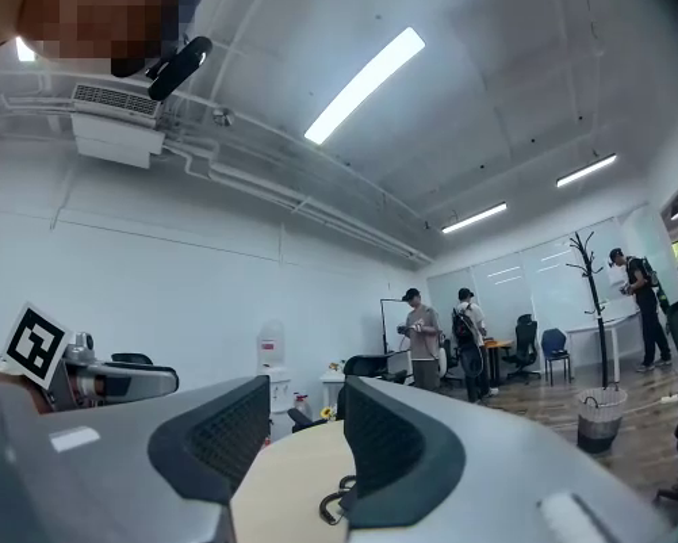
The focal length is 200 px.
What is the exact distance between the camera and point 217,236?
2079 millimetres

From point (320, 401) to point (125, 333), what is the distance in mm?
2308

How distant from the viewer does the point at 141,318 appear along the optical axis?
4.398ft

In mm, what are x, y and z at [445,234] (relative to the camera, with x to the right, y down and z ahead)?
(2612, -887, 4793)

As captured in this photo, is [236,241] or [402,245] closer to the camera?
[236,241]

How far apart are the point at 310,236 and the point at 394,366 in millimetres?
2497

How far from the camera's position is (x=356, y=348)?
3.018 metres

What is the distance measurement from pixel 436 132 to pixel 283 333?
3.394 meters

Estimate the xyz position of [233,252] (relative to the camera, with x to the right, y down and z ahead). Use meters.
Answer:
(-1.215, -0.228, 2.167)

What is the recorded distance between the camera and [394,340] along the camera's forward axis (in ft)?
10.495

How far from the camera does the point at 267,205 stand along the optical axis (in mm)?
2694

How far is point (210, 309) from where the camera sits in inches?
71.74

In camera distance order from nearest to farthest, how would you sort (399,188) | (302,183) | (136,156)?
(136,156) → (302,183) → (399,188)

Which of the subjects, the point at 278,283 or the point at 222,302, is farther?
the point at 278,283

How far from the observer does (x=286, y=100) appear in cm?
193.5

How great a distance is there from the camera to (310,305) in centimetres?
269.5

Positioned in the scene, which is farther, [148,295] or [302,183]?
[302,183]

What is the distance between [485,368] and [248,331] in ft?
11.205

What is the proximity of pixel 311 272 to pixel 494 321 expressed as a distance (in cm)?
372.1

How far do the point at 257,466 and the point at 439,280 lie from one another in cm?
503.0

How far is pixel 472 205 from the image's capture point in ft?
13.441

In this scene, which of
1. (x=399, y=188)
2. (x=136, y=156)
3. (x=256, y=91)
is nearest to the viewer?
(x=136, y=156)

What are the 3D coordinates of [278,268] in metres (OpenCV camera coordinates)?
(-0.770, -0.037, 2.516)
